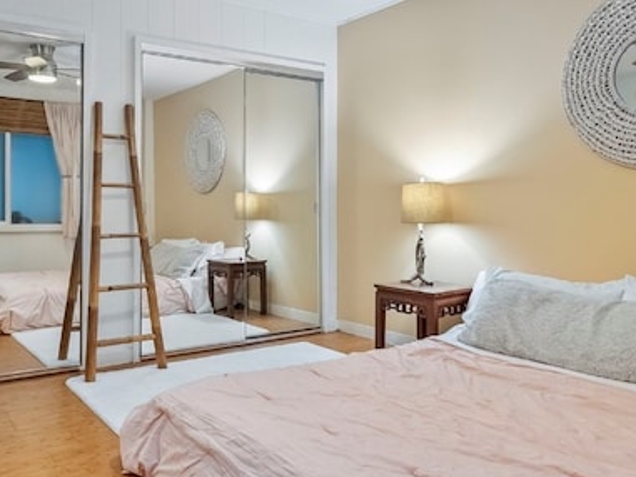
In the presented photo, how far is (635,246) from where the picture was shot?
10.1 feet

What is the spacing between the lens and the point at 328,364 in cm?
245

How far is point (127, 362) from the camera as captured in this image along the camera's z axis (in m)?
3.82

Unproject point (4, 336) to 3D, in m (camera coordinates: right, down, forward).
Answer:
(-2.00, 0.62, 3.62)

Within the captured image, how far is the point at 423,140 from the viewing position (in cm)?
417

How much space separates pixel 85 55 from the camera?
358cm

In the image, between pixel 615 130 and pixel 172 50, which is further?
pixel 172 50

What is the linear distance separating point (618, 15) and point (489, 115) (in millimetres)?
859

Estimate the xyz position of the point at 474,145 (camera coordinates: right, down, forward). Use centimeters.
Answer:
(97, -58, 382)

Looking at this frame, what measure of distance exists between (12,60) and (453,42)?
274cm

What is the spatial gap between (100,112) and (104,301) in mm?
1198

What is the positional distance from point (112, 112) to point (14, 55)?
2.12ft

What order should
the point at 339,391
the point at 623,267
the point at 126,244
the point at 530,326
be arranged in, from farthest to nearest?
the point at 126,244, the point at 623,267, the point at 530,326, the point at 339,391

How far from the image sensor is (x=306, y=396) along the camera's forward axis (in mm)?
2031

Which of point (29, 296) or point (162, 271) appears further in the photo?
point (162, 271)

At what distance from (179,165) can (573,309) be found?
9.85 feet

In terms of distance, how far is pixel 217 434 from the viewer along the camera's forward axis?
1773 mm

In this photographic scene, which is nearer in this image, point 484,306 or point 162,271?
point 484,306

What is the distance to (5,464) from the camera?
7.39ft

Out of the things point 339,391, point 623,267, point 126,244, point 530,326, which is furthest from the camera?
point 126,244

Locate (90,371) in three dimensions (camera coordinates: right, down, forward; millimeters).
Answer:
(-1336, 781, 3375)

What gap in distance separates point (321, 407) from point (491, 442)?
53 centimetres

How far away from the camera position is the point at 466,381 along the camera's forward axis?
2266 mm
